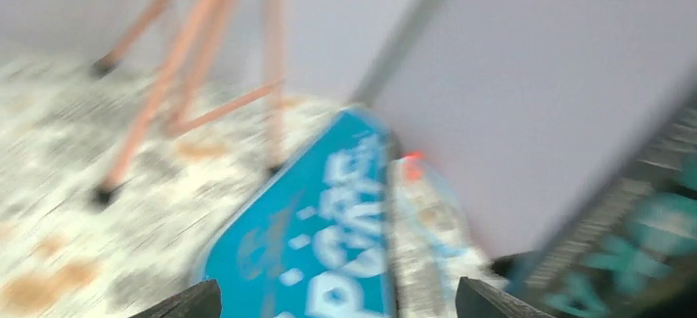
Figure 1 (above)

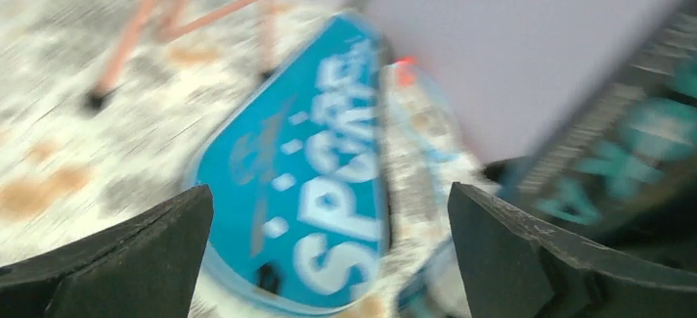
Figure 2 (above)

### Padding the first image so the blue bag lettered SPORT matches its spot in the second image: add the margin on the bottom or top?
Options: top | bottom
bottom

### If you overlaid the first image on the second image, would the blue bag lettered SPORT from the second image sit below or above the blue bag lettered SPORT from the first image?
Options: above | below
above

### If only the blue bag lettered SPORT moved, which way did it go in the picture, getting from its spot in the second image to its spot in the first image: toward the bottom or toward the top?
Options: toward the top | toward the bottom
toward the bottom

